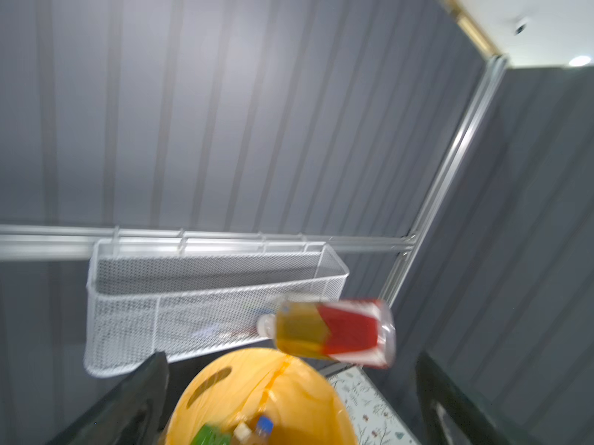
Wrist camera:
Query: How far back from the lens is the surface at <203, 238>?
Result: 0.404 meters
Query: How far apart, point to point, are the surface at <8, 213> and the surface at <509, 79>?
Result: 0.954 meters
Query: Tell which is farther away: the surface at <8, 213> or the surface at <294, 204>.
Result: the surface at <294, 204>
